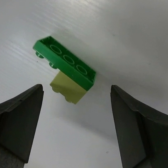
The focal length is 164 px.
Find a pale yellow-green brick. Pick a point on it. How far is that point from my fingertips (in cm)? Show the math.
Where the fingertips would meet: pixel (76, 88), depth ≈ 14.9 cm
Pale yellow-green brick: pixel (67, 89), depth ≈ 15.7 cm
Ahead = object depth - fingertip depth = 15.7 - 14.9 = 0.8 cm
Right of the fingertips ≈ -0.9 cm
Down from the fingertips ≈ 0.2 cm
Total distance = √(ahead² + right² + down²) = √(0.8² + (-0.9)² + 0.2²) = 1.2 cm
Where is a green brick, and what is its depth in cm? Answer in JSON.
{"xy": [66, 62], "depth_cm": 14.9}
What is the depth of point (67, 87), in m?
0.156
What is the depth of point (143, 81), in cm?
16.9
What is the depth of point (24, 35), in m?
0.174
